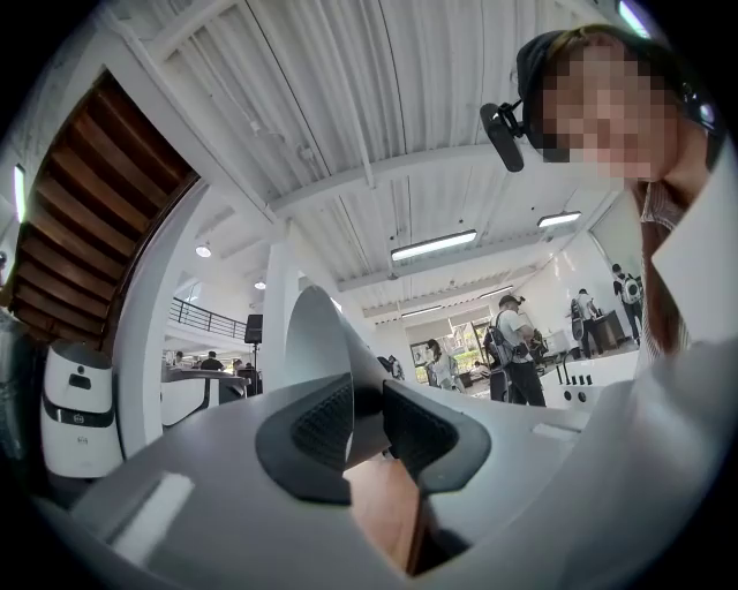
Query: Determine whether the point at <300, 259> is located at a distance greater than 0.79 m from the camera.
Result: Yes.
